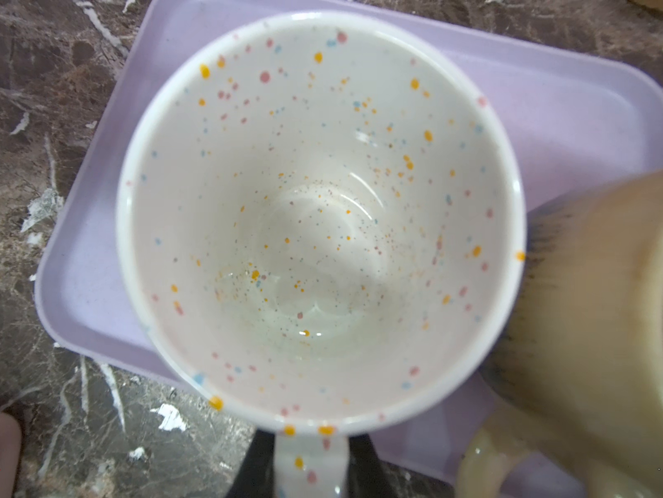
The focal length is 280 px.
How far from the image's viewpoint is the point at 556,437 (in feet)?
0.295

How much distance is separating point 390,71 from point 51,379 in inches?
8.23

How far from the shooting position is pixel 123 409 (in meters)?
0.138

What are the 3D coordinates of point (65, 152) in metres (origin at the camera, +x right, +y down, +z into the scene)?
(-0.165, -0.056, 0.159)

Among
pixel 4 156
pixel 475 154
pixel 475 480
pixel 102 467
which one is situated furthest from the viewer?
pixel 4 156

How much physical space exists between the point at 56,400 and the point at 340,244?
6.67 inches

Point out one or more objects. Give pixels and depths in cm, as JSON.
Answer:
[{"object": "white speckled mug", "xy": [317, 225], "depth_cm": 13.5}]

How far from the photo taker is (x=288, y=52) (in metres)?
0.072

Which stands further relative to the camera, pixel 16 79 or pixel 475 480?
pixel 16 79

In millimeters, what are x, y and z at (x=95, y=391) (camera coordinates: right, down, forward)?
(-126, 71, 138)

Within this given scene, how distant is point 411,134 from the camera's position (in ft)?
0.278

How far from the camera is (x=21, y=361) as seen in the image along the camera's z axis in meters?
0.138

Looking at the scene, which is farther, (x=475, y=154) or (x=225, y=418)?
(x=225, y=418)

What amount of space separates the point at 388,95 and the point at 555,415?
0.098m

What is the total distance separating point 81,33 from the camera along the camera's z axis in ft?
0.567

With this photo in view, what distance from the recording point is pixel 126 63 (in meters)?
0.154

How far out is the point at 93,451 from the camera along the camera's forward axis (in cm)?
13.3

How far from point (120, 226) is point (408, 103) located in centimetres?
7.7
